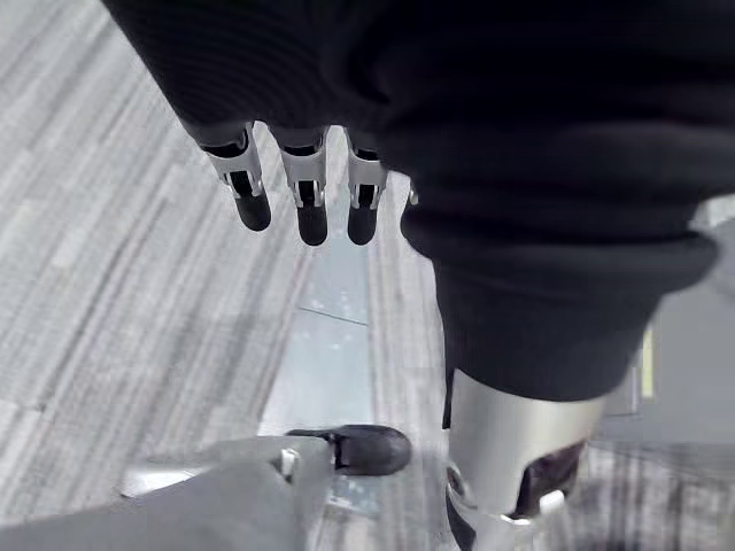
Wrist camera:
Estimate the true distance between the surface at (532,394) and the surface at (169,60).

Approximately 0.098 m.

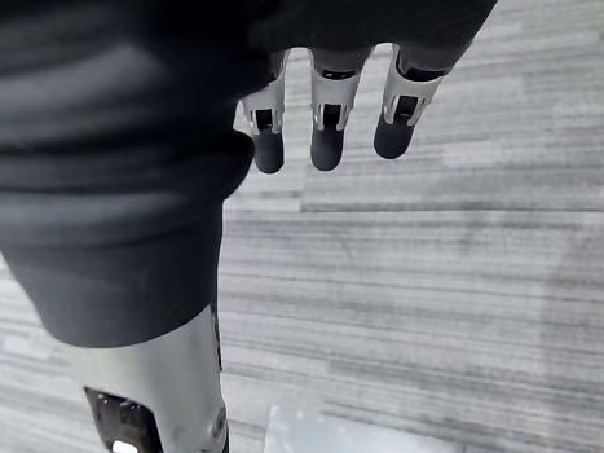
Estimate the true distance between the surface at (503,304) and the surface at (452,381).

Approximately 0.128 m.

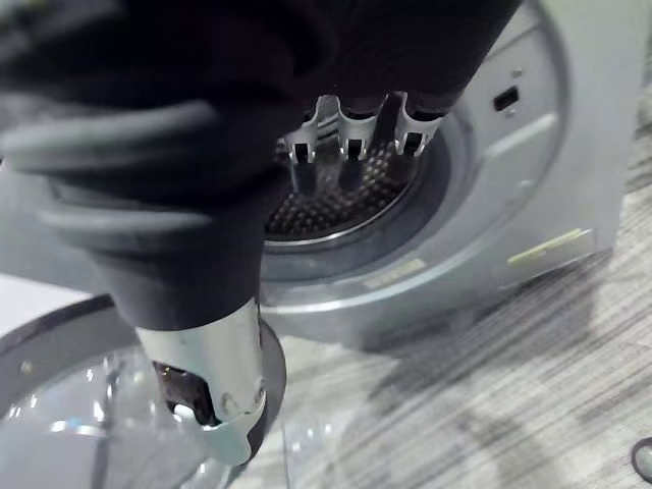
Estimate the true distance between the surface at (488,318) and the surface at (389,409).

Approximately 0.272 m.

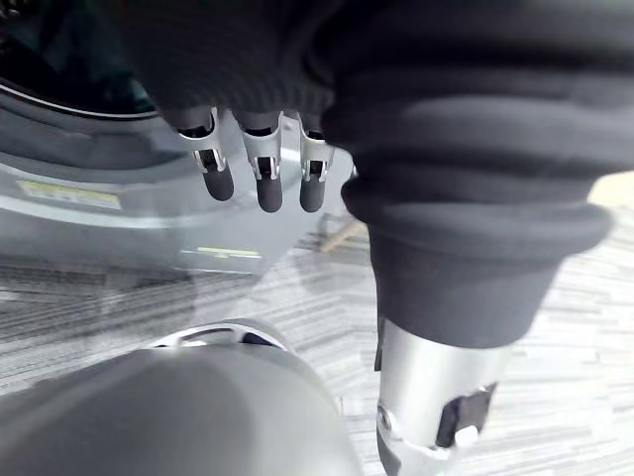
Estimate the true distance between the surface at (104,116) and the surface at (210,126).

Approximately 0.260 m.

